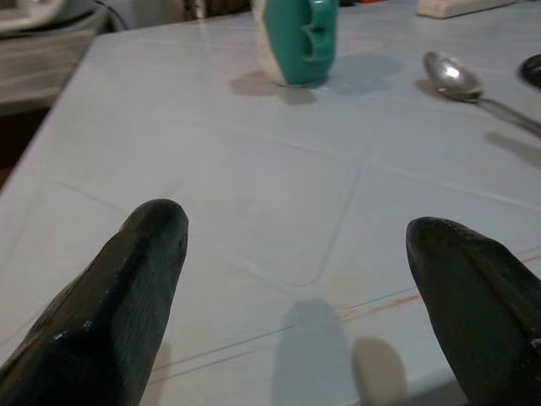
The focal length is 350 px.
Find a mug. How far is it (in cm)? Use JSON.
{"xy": [300, 38], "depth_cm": 29.6}
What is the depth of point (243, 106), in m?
0.315
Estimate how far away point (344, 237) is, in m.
0.174
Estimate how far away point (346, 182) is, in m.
0.211
